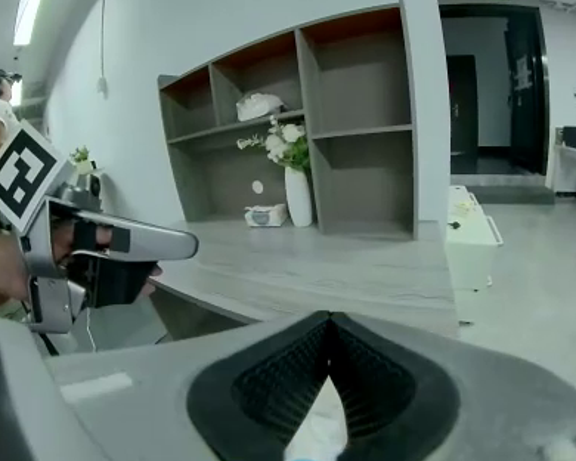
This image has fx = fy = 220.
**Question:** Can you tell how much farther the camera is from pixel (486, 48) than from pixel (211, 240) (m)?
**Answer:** Pixel (486, 48) sits deeper in the scene than pixel (211, 240), by 1.11 m.

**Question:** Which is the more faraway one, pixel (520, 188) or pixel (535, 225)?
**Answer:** Of pixel (520, 188) and pixel (535, 225), the one sitting further away is pixel (520, 188).

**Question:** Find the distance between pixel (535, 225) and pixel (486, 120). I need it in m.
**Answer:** The real-world distance between pixel (535, 225) and pixel (486, 120) is approximately 2.10 m.

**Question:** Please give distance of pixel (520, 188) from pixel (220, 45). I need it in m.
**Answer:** The straight-line distance between pixel (520, 188) and pixel (220, 45) is 3.61 m.

